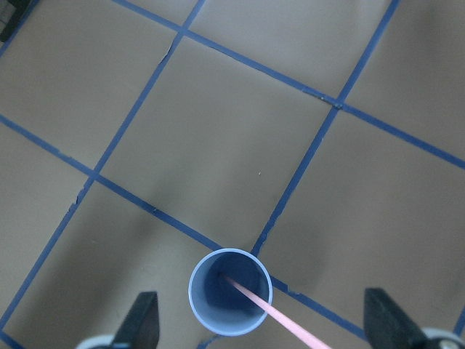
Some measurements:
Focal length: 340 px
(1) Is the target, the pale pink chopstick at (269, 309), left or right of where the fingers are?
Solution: right
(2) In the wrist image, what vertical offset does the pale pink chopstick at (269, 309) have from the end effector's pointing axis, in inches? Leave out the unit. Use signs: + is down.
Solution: 2.9
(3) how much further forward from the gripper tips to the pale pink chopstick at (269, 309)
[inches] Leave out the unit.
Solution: 5.0
